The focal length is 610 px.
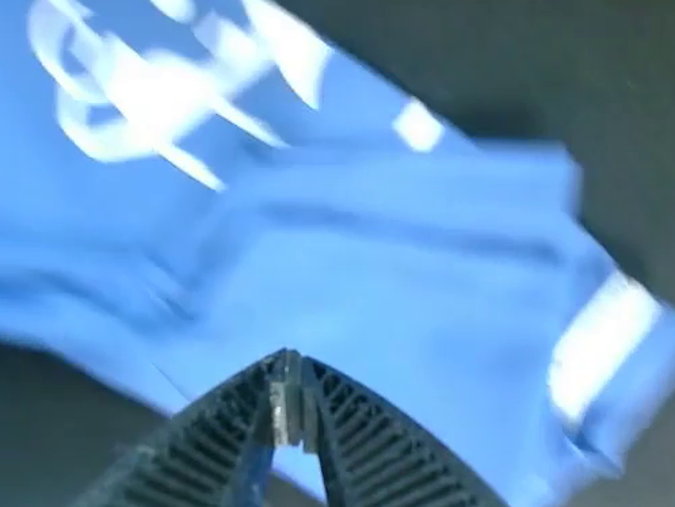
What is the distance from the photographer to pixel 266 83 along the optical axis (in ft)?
0.631

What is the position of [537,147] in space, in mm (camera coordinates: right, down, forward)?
(64, -34, 199)

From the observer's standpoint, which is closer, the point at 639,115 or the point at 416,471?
the point at 416,471

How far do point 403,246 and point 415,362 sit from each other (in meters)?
0.040

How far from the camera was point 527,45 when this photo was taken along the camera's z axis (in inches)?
7.65

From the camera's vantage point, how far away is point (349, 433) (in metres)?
0.103

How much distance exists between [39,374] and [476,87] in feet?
0.556

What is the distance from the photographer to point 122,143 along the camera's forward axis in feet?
0.632

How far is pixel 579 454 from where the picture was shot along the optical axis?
0.213 m

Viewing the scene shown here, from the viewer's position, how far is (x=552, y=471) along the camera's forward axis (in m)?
0.214

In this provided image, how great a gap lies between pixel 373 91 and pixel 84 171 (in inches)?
3.69

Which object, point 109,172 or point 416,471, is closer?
point 416,471

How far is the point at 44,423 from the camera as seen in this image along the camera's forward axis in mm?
204

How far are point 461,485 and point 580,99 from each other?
148 mm

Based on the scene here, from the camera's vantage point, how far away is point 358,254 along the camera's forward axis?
0.659 feet

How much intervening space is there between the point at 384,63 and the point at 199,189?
7.0 centimetres

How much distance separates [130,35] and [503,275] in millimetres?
140

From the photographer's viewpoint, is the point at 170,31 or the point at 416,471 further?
the point at 170,31

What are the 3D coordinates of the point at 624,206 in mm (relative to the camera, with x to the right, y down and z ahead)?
(94, -15, 203)

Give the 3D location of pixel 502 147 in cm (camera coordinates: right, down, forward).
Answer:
(5.3, -3.4, 19.8)

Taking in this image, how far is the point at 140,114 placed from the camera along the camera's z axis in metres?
0.192
